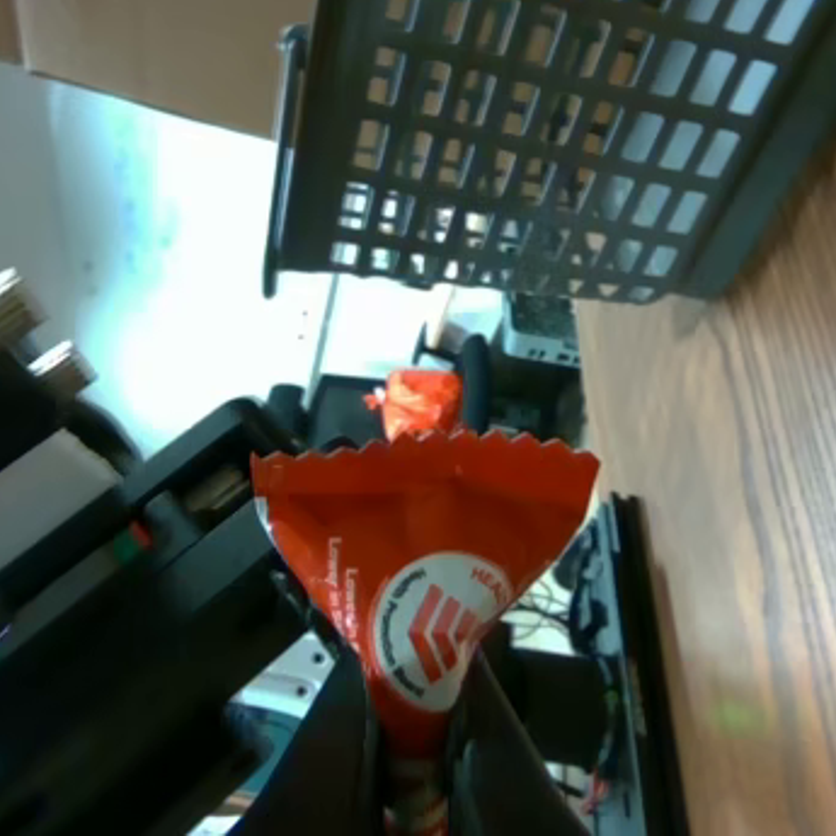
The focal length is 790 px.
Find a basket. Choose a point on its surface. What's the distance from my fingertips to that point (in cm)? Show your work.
Where the fingertips would meet: at (414, 687), depth ≈ 9.5 cm
Basket: at (556, 119), depth ≈ 39.6 cm
Forward = object depth − fingertip depth = 39.6 − 9.5 = 30.1 cm
Right of the fingertips ≈ 7.1 cm
Down from the fingertips ≈ -17.6 cm
Total distance = √(forward² + right² + down²) = √(30.1² + 7.1² + (-17.6)²) = 35.6 cm
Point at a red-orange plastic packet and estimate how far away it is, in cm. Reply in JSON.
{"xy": [420, 408], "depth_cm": 277.0}
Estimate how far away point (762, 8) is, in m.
0.367
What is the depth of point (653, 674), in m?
0.467
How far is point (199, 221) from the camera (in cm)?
284.7
